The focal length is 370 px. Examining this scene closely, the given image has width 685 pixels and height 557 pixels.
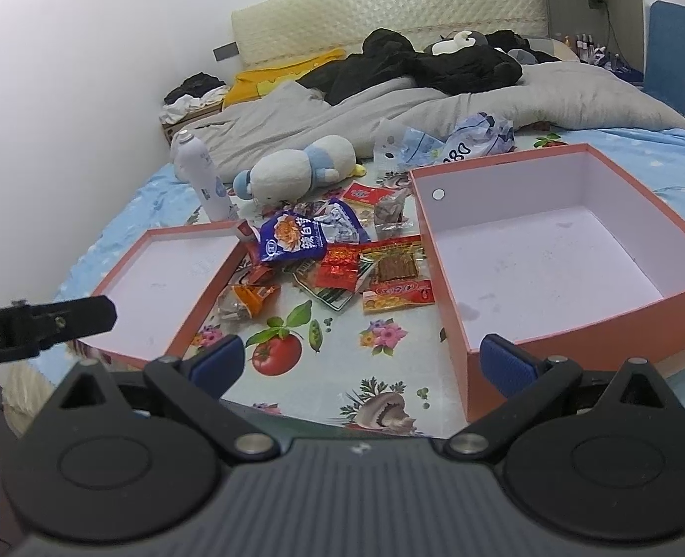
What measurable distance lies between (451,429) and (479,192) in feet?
1.198

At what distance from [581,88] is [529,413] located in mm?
1045

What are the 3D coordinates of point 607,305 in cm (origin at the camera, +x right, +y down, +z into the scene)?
(33.4, 4.2, 37.7)

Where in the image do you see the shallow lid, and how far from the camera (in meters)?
(123, 264), 0.724 meters

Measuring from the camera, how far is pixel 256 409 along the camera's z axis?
407mm

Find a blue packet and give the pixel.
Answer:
(303, 236)

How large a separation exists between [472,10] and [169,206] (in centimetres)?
182.7

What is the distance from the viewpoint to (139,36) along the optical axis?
61.52 inches

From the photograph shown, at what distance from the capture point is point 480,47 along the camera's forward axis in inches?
38.76

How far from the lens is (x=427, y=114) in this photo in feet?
2.604

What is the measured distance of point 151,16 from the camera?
63.97 inches

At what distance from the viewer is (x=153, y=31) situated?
1666mm

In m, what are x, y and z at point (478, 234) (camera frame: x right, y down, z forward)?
(0.217, -0.069, 0.554)

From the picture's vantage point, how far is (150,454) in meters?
0.051

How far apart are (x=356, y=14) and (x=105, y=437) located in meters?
2.187

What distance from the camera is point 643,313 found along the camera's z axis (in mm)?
232

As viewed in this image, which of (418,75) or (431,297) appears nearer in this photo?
(431,297)

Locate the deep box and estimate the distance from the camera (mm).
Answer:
(599, 325), 237 mm

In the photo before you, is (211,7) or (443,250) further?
(211,7)

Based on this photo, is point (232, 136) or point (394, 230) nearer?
point (394, 230)
